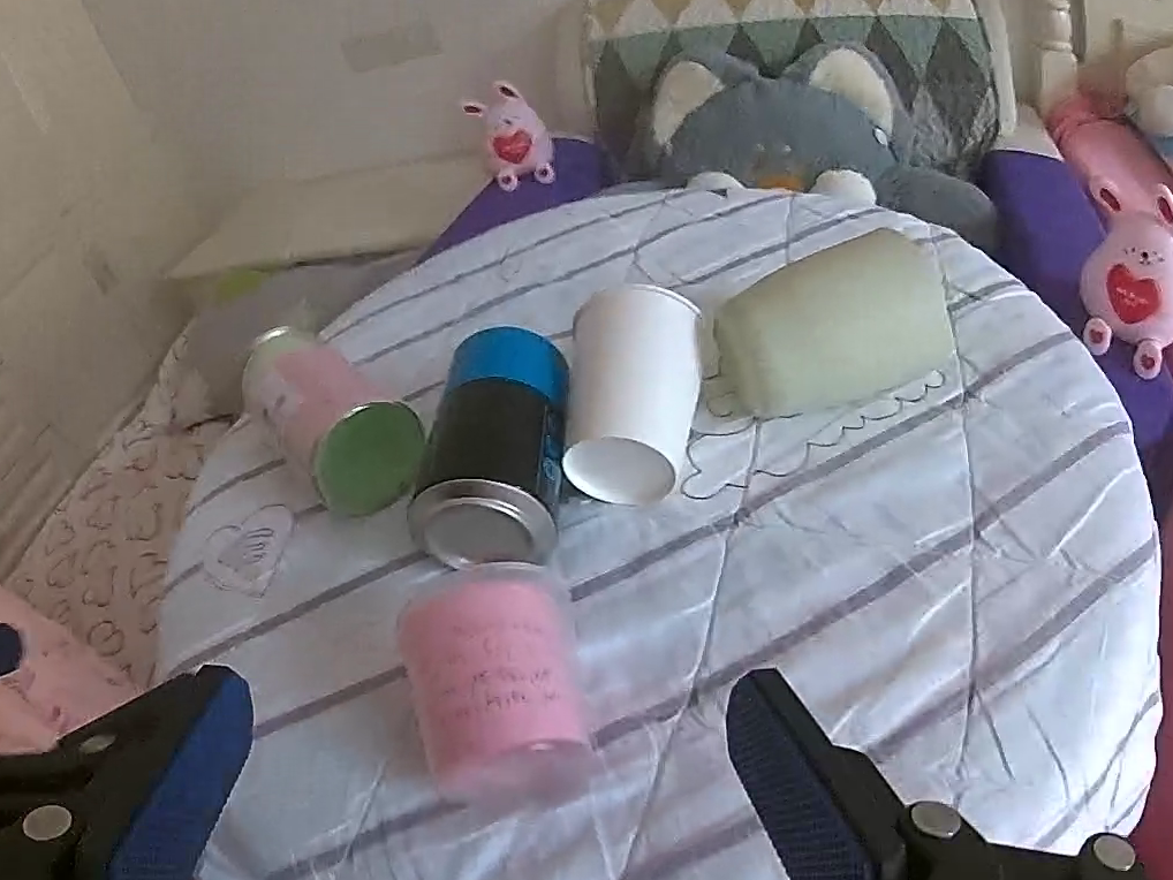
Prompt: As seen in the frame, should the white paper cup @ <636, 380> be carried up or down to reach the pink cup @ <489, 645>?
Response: Down

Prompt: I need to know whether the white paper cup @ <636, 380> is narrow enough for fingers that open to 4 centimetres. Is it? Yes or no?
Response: No

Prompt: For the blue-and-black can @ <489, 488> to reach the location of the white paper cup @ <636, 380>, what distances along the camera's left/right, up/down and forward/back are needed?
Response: Right: 6.6 centimetres; up: 4.8 centimetres; forward: 2.0 centimetres

